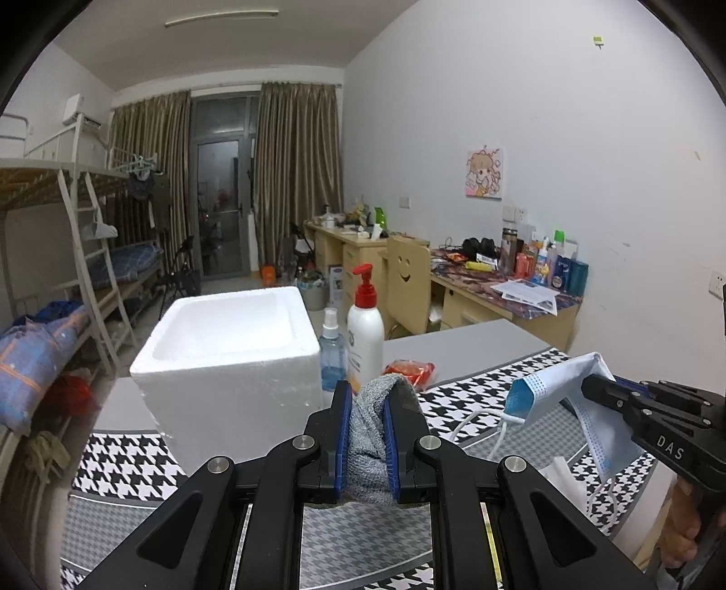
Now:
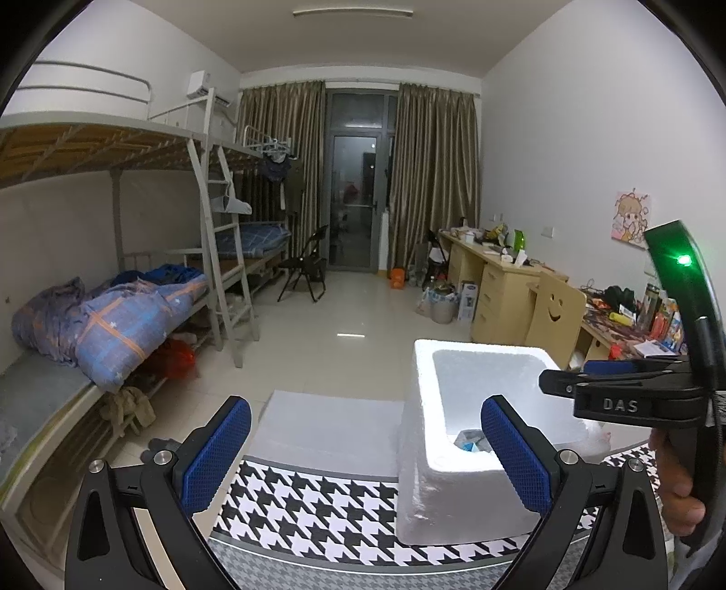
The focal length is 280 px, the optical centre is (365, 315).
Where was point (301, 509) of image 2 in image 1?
[125, 462]
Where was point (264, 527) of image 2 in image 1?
[101, 479]
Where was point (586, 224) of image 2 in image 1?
[440, 188]
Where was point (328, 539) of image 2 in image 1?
[141, 482]
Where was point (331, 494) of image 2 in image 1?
[146, 446]
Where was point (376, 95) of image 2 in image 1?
[239, 97]
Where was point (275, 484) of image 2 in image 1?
[110, 446]
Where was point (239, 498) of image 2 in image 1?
[87, 461]
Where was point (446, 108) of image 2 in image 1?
[307, 101]
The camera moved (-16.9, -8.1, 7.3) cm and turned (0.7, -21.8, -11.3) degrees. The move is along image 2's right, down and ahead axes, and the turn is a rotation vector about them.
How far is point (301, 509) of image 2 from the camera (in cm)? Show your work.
Same point in image 1: (125, 462)
Lens distortion: too large to triangulate
Depth ~ 25.8 cm
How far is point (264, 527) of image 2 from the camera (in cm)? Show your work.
Same point in image 1: (101, 479)
Lens distortion: too large to triangulate
Depth ~ 22.8 cm
